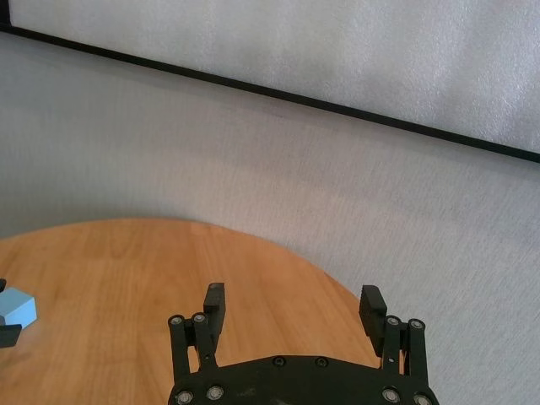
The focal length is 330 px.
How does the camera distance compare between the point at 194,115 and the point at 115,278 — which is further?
the point at 194,115

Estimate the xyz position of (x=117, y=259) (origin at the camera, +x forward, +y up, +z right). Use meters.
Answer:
(0.459, -0.076, -0.211)

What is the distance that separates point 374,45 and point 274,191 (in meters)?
0.255

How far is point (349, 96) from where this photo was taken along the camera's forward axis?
44.4 centimetres

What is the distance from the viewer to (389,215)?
20.70 inches

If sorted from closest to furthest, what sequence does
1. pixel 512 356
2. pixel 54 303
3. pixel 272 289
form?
1. pixel 54 303
2. pixel 272 289
3. pixel 512 356

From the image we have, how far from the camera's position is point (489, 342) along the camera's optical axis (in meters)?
0.584

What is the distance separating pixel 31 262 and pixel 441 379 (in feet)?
2.364

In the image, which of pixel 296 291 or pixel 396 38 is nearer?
pixel 396 38

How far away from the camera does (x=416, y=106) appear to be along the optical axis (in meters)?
0.433

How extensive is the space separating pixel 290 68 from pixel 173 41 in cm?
16.6

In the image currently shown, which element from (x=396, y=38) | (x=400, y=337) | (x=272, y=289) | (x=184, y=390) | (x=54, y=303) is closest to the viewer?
(x=184, y=390)

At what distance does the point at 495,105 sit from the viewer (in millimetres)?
414

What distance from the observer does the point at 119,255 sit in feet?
1.534

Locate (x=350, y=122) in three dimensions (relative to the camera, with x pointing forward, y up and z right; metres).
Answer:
(0.479, 0.118, 0.116)

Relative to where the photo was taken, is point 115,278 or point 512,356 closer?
point 115,278

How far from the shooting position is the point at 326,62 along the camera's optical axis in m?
0.434

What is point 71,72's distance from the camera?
1.738 ft

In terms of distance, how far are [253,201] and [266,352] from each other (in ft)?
0.842

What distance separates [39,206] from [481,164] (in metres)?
0.782

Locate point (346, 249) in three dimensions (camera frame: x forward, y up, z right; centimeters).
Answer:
(56.4, -7.6, 12.9)

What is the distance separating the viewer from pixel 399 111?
439 mm

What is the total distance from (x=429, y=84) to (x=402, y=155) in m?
0.104
